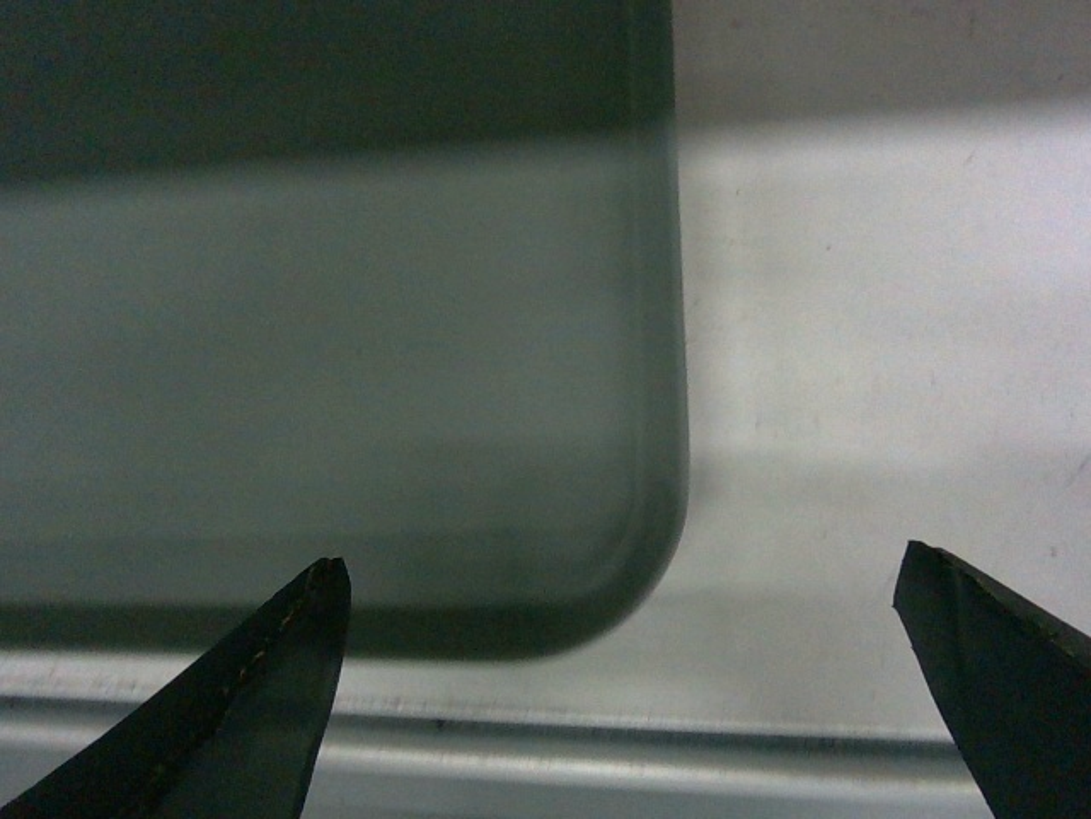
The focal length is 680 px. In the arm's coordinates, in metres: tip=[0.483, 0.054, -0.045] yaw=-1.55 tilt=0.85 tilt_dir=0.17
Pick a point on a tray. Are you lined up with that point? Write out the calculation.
Tray: pixel (343, 342)
Going straight down, the gripper lands at: (637, 594)
Offset right in the picture ≈ -0.068 m
Offset up in the picture ≈ 0.057 m
Picture right, in the arm's axes = (cos(yaw), sin(yaw)) = (cos(-1.55), sin(-1.55)) = (0.021, -1.000)
Picture up, in the arm's axes = (-sin(yaw), cos(yaw)) = (1.000, 0.021)
Move = offset right × picture right + offset up × picture up = -0.068 × (0.021, -1.000) + 0.057 × (1.000, 0.021) = (0.056, 0.069) m
New position = tip + move = (0.483, 0.054) + (0.056, 0.069) = (0.539, 0.123) m
Distance to move = √(0.056² + 0.069²) = 0.089 m
Lined up (within 0.02 m)? 0.089 ≥ 0.02, so no
